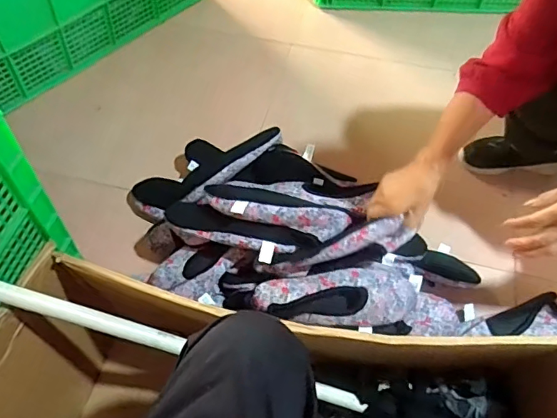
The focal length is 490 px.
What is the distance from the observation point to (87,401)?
0.83 metres

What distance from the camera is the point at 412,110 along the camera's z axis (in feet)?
3.64

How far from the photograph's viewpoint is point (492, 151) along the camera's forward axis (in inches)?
45.91

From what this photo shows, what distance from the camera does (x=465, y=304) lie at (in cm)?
94.1

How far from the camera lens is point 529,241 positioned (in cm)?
69.0

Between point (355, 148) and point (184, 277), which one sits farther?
point (355, 148)

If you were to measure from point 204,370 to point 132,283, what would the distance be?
0.24m

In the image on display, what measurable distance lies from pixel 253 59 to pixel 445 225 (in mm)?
672

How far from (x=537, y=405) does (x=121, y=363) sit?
0.67 m

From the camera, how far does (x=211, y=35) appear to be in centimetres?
135.6

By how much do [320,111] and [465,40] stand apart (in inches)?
21.39

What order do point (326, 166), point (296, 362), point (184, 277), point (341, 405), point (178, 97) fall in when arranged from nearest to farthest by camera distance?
point (296, 362) < point (341, 405) < point (184, 277) < point (326, 166) < point (178, 97)

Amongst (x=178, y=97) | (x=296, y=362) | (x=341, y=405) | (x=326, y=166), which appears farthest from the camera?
(x=178, y=97)

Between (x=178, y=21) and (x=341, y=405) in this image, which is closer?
(x=341, y=405)

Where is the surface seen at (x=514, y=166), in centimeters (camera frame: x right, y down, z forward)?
(55.6, -9.9, 116.2)

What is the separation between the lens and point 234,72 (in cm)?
131.4

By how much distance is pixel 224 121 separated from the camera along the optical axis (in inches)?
48.91

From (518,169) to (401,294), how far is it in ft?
1.89

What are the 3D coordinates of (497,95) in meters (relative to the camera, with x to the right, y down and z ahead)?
(0.359, -0.186, 0.810)

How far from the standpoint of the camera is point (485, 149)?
1171mm

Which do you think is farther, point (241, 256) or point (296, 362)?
point (241, 256)

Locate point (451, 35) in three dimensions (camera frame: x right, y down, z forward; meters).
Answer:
(0.521, -0.523, 1.487)

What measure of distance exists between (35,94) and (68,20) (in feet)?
0.67
